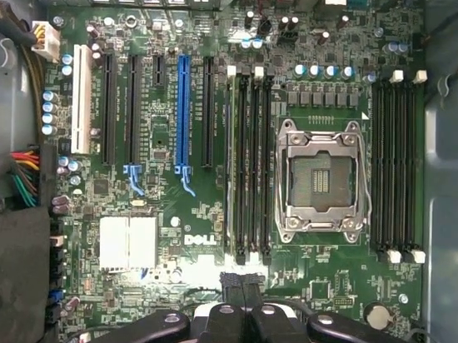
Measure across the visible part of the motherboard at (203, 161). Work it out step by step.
True span ≈ 30.3 cm
Edge pixels: (59, 160), (421, 163)
Apparent span = sqrt((421 - 59)^2 + (163 - 160)^2) = 362 px
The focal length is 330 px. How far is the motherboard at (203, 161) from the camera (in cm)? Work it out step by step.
Depth = focal length * true span / apparent span = 330 * 30.3 / 362 = 27.6 cm
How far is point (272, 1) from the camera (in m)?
0.27
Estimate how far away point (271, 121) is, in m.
0.28
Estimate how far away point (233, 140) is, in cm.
25.2
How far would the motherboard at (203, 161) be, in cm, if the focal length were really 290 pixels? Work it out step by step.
Depth = focal length * true span / apparent span = 290 * 30.3 / 362 = 24.3 cm
